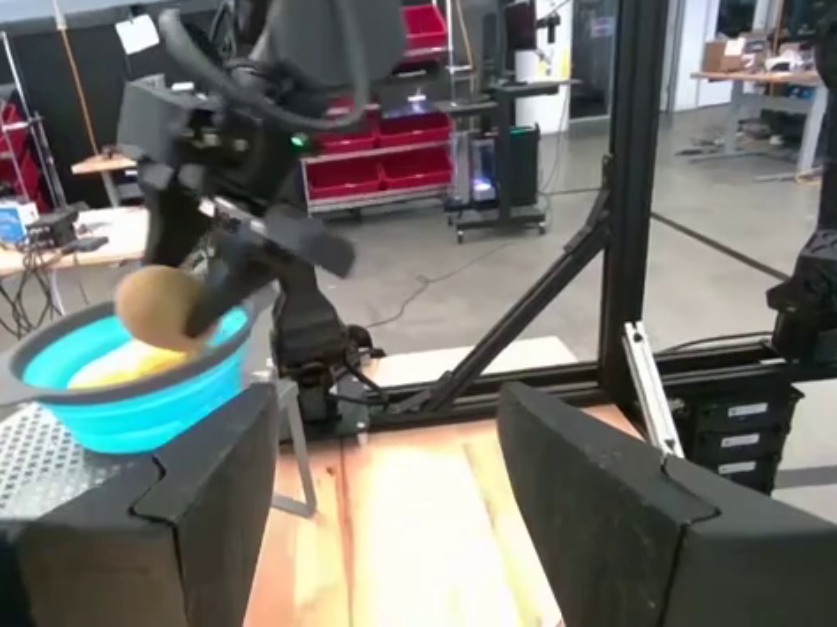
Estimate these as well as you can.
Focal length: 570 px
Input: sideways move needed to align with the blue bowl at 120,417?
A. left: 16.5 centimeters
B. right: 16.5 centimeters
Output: A. left: 16.5 centimeters
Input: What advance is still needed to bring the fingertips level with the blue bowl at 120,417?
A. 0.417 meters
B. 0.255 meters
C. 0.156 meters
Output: B. 0.255 meters
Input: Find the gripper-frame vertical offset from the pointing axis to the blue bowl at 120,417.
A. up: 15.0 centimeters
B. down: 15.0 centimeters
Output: B. down: 15.0 centimeters
